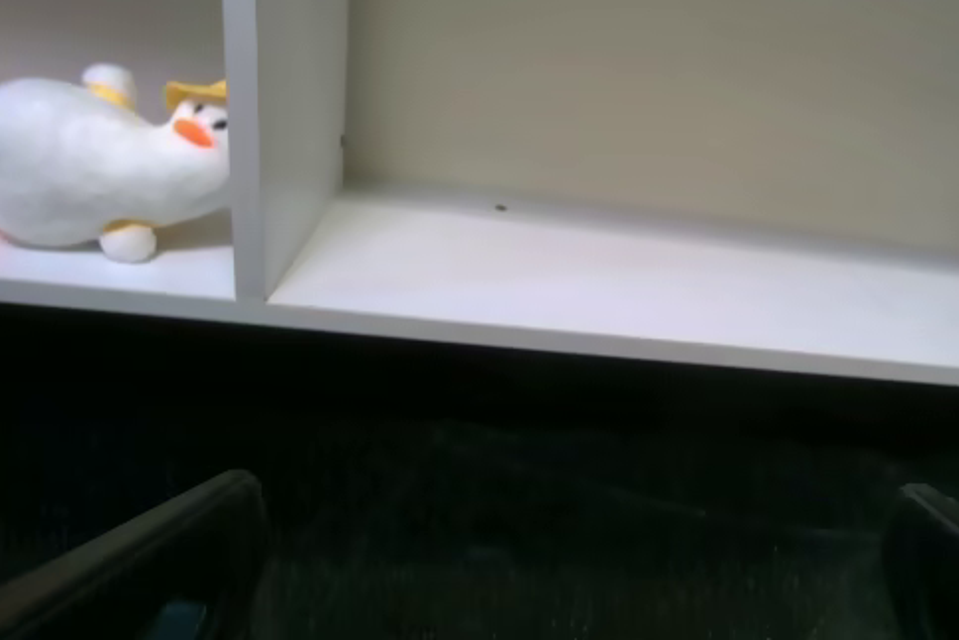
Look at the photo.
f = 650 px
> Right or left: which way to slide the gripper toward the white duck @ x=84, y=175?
Left, judging by the image.
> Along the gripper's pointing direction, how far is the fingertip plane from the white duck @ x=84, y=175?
The white duck @ x=84, y=175: 20.5 cm.
